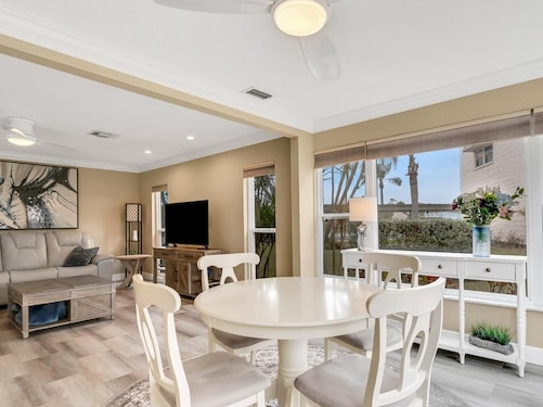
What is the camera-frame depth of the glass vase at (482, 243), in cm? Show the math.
Opposite edges: (481, 225), (481, 257)
Actual span parallel to the image plane ≈ 28.2 cm
Span in the image = 257 - 225 = 32 px
Focal length ≈ 320 px
Depth = focal length × actual span / span in the image = 320 × 28.2 / 32 = 282.0 cm
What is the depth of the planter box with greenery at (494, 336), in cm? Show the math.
Opposite edges: (468, 336), (514, 350)
Actual span parallel to the image plane ≈ 40.6 cm
Span in the image = √((514 - 468)² + (350 - 336)²) = 48 px
Depth = focal length × actual span / span in the image = 320 × 40.6 / 48 = 270.7 cm
